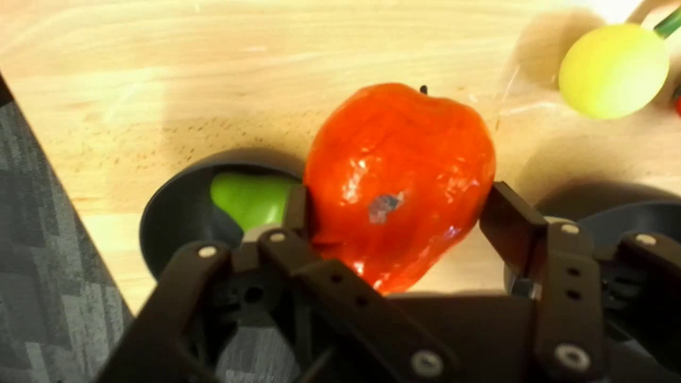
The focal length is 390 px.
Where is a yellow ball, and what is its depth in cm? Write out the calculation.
Pixel: (615, 61)
Endpoints: (613, 25), (613, 118)
Size in pixels = 118 - 25 = 93 px
Actual size ~ 5.8 cm
Distance from the camera = focal length * actual size / size in pixels = 390 * 5.8 / 93 = 24.3 cm
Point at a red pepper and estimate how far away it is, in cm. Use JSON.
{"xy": [398, 178], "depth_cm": 13.1}
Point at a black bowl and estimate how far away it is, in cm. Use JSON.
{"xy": [183, 218], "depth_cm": 33.5}
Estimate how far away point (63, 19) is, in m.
0.276
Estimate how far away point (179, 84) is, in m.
0.297
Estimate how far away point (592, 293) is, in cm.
8.7
